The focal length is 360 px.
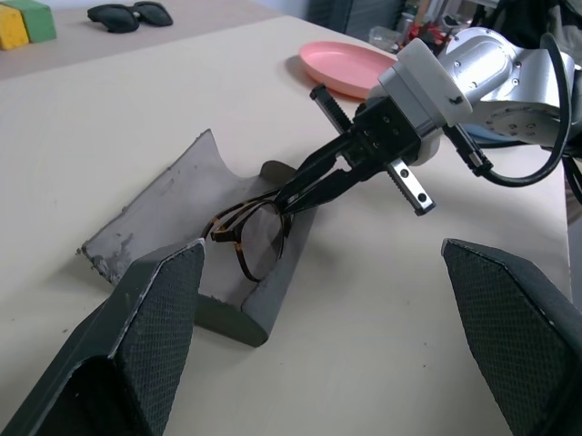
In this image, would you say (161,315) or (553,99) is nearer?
(161,315)

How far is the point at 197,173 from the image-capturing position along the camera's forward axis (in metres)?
0.312

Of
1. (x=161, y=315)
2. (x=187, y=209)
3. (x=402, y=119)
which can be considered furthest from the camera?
(x=187, y=209)

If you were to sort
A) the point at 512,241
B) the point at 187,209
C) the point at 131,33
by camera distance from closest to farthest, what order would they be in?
1. the point at 187,209
2. the point at 512,241
3. the point at 131,33

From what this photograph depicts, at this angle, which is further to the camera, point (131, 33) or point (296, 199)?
point (131, 33)

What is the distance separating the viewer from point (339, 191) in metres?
0.249

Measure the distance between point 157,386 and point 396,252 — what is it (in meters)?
0.254

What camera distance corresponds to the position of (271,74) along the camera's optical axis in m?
0.536

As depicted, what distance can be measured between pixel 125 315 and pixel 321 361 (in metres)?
0.171

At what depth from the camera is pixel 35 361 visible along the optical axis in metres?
0.180

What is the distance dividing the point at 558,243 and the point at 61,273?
1.413 ft

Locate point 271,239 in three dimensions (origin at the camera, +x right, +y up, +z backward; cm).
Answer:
(-1.5, -1.5, -27.1)

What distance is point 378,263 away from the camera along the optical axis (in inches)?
11.10

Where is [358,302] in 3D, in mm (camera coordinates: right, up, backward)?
(47, -58, -251)

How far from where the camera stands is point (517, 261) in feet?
0.252

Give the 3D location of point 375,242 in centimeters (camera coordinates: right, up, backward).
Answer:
(7.0, -2.0, -29.9)

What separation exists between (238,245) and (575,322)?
0.207m

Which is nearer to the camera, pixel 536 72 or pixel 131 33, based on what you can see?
pixel 536 72

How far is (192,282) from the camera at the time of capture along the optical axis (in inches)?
3.64

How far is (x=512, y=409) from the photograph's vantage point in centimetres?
7.0

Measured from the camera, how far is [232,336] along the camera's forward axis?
0.211 m

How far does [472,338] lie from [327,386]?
134 millimetres

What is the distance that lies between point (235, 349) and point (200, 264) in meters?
0.122
